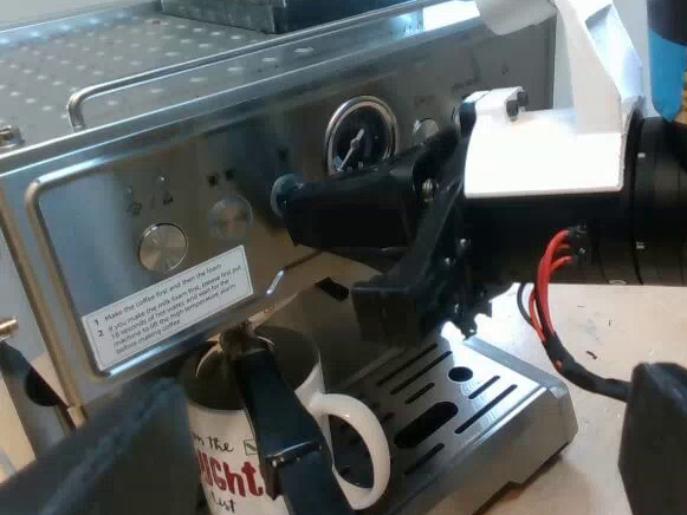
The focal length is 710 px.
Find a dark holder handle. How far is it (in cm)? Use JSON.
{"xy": [277, 436], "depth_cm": 28.4}
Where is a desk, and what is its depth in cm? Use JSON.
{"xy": [675, 330], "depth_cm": 65.7}
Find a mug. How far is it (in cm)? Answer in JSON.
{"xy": [219, 447], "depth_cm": 38.6}
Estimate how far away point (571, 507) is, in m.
0.49
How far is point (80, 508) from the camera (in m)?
0.08
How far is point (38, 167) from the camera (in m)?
0.23
